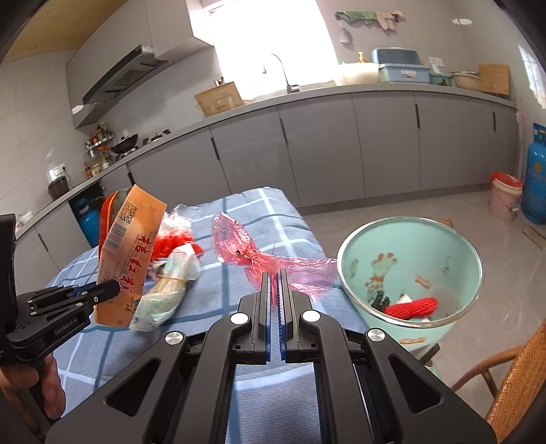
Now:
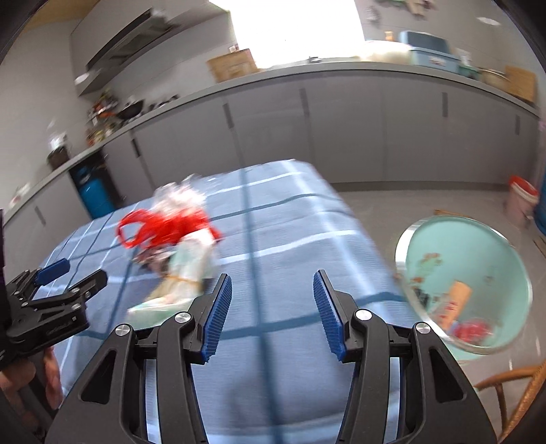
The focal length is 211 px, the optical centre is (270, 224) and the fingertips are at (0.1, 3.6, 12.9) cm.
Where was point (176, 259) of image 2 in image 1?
[168, 266]
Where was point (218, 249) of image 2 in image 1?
[200, 260]
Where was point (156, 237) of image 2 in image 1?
[153, 252]
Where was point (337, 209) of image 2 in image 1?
[295, 224]
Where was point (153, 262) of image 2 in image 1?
[151, 270]
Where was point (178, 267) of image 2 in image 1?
[169, 271]
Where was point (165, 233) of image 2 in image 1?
[160, 249]
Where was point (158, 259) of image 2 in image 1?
[154, 267]
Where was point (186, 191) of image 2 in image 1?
[176, 217]
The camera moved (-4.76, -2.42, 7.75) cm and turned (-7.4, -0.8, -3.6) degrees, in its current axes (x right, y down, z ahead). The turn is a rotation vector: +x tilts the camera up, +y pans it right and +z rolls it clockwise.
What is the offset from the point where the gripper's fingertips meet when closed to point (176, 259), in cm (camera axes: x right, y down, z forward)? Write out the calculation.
Same point in image 1: (168, 266)
Lens distortion: large, but it mostly cancels out here
Without the rotation = (168, 266) rotated by (7.4, 0.8, 3.6) degrees = (172, 232)
Parallax in y = 232 - 259 = -27 px
Pixels from centre = 232 - 224 = 8 px
Depth = (focal length × move down - pixels from centre × move ahead) / parallax = (211 × (-2.42) - 8 × 7.75) / (-27) = (-510.62 - 62) / (-27) = -572.62 / (-27) = 21.2 cm
Right of the camera ≈ -10.2 cm
Down from the camera ≈ 3.9 cm
From the fingertips = (right, down, depth) - fingertips = (-10.2, 3.9, 21.2) - (0.1, 3.6, 12.9) = (-10.3, 0.3, 8.3) cm
If I closed now, would that point be between the fingertips? no
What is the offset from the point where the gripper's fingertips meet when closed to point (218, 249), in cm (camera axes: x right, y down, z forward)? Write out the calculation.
Same point in image 1: (200, 260)
Lens distortion: too large to triangulate
Depth by eye ≈ 28.3 cm
Right of the camera = (x - centre x) × depth / focal length = (218 - 270) × 28.3 / 211 = -7.0 cm
Down from the camera = (y - centre y) × depth / focal length = (249 - 224) × 28.3 / 211 = 3.4 cm
From the fingertips = (right, down, depth) - fingertips = (-7.0, 3.4, 28.3) - (0.1, 3.6, 12.9) = (-7.1, -0.2, 15.4) cm
If I closed now, would that point be between the fingertips? no
